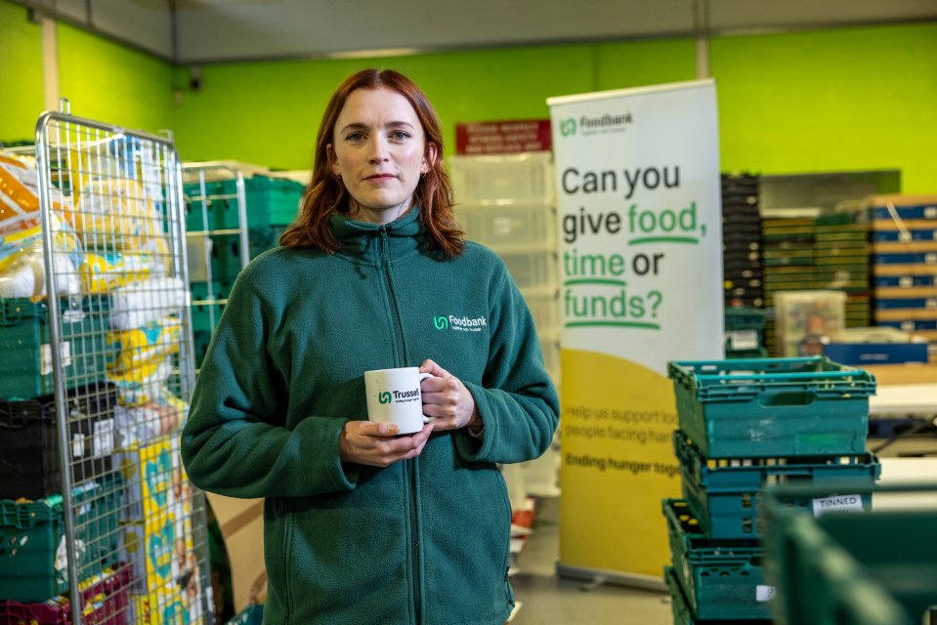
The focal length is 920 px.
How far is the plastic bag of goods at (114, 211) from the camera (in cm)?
301.0
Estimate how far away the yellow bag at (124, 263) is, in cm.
297.9
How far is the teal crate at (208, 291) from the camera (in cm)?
464.1
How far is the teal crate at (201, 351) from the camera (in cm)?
472.7
